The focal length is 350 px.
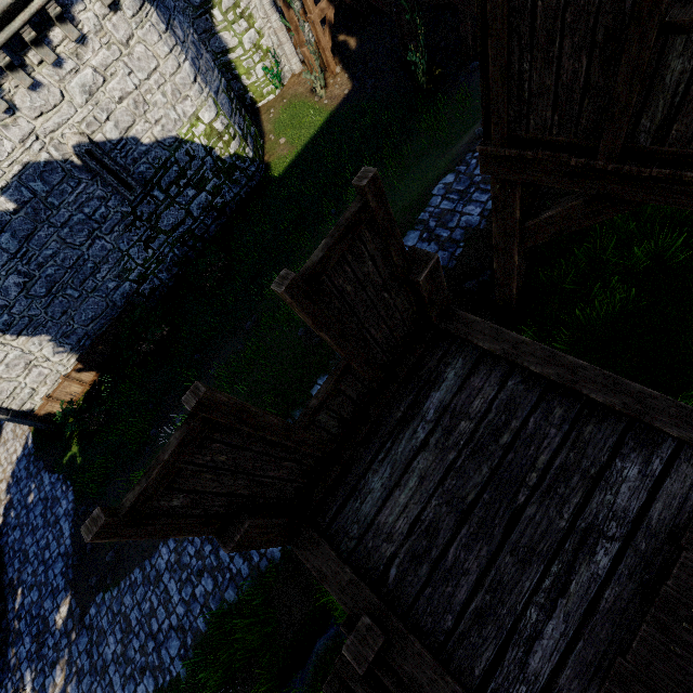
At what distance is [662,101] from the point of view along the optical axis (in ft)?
8.04

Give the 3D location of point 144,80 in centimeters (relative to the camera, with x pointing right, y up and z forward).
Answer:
(-700, 921, 1201)

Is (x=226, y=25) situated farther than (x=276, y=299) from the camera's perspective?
Yes

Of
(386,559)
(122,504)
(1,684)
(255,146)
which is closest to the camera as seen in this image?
(122,504)

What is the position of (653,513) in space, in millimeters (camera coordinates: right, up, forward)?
(2531, -1380, 2857)

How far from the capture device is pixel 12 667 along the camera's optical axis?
10.5 m

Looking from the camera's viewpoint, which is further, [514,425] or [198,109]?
[198,109]

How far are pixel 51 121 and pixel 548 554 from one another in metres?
16.1

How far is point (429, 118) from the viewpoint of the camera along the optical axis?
41.8ft

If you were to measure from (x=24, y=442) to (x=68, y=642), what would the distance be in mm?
8896

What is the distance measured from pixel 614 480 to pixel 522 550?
1016mm

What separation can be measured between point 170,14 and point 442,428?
1721 centimetres

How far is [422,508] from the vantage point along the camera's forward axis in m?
3.54

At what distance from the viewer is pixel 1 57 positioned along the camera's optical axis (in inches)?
369

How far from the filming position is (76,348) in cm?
1408

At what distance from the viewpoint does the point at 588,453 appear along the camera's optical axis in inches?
126

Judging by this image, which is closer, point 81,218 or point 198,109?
point 81,218

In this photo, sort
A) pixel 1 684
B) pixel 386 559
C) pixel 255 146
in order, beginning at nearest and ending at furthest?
1. pixel 386 559
2. pixel 1 684
3. pixel 255 146

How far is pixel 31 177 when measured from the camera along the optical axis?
434 inches

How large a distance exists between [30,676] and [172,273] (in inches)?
556

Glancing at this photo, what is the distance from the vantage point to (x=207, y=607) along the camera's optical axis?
8148mm

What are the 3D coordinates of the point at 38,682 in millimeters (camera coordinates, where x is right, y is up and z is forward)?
(-8877, -9688, 9984)

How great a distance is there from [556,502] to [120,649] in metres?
11.8
